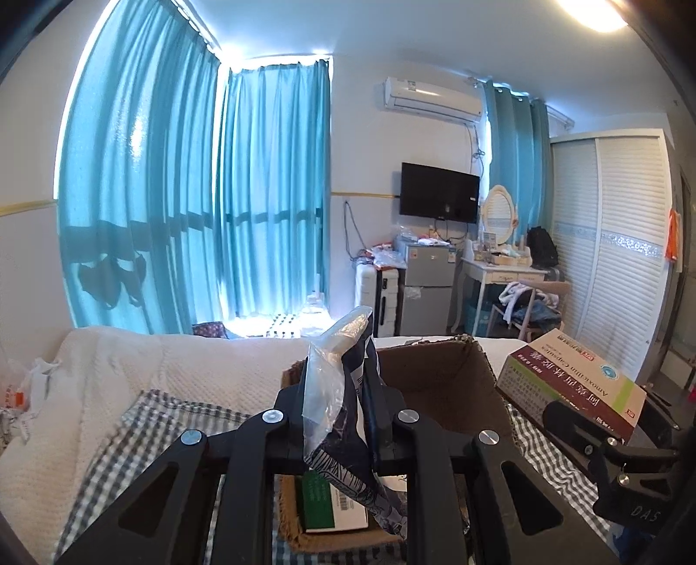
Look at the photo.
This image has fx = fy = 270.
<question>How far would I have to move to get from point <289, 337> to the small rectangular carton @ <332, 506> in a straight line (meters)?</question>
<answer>1.58 meters</answer>
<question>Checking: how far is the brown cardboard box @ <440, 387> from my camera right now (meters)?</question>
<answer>0.42 meters</answer>
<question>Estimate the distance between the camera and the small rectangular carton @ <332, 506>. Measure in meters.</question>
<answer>0.25 meters</answer>
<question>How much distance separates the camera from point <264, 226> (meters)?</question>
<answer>2.14 meters</answer>
